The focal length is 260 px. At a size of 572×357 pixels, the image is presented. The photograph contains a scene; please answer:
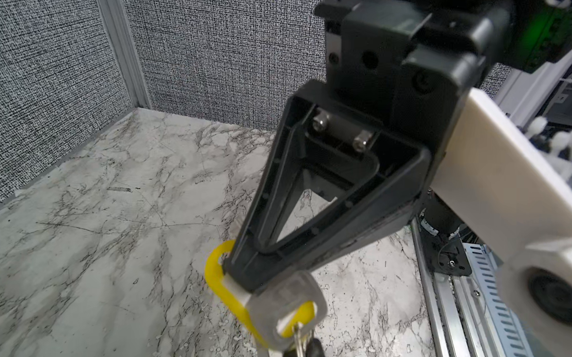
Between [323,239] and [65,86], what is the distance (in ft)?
2.405

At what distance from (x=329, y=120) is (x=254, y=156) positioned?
51.8 centimetres

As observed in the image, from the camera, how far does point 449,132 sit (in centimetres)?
9.3

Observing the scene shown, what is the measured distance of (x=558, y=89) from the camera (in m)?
0.352

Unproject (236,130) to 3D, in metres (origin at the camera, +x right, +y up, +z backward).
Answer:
(-0.123, 0.111, -0.703)

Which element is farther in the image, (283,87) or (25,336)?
(283,87)

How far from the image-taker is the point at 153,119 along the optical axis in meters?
0.719

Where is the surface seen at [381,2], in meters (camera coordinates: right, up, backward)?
(0.037, 0.062, -0.104)

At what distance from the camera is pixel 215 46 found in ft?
2.301

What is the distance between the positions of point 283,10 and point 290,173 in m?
0.616

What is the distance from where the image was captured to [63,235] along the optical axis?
43.0cm

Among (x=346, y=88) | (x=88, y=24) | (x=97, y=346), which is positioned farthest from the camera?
(x=88, y=24)

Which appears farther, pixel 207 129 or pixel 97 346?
pixel 207 129

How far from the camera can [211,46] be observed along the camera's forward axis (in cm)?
70.4

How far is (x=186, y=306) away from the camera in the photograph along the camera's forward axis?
0.352m

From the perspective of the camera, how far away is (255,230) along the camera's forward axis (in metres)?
0.104

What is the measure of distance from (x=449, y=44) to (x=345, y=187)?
6.3 cm

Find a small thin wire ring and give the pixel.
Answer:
[298, 343]

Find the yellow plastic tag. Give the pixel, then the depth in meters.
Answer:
(234, 300), 0.096 meters
